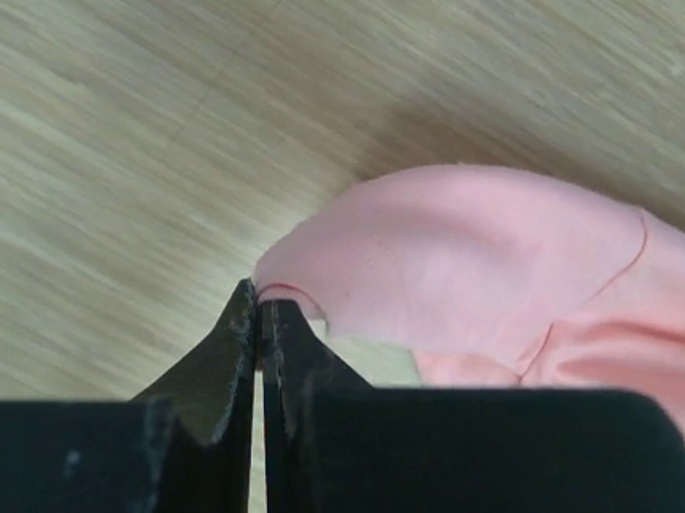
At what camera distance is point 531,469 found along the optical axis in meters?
0.03

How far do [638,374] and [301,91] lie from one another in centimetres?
19.2

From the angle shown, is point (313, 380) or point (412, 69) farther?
point (412, 69)

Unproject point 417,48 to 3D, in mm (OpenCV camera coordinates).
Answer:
(31, -86, 257)

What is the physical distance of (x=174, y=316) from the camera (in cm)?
28.8

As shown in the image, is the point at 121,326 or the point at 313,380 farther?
the point at 121,326

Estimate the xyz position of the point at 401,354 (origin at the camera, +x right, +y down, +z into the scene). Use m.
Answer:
(0.027, 0.046, 0.303)

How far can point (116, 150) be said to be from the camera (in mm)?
260

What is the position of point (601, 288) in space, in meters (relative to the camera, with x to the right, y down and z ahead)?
(0.109, 0.013, 0.276)

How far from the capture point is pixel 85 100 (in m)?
0.25

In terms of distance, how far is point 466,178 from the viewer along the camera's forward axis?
0.792 ft

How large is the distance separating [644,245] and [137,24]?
0.23m

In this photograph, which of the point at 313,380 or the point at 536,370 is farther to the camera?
the point at 536,370

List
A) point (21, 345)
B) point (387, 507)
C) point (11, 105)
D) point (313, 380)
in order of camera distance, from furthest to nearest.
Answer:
point (21, 345) > point (11, 105) > point (313, 380) > point (387, 507)

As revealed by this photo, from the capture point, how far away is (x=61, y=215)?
26.7 cm

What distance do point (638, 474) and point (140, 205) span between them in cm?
25.9

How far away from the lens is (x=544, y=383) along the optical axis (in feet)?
0.96

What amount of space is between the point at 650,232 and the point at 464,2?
0.396ft

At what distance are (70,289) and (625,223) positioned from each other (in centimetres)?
24.2

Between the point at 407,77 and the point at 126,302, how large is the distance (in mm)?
162

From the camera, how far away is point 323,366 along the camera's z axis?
9.5cm

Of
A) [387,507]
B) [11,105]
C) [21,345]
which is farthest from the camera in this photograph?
[21,345]

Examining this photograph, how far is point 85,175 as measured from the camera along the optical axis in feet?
0.86
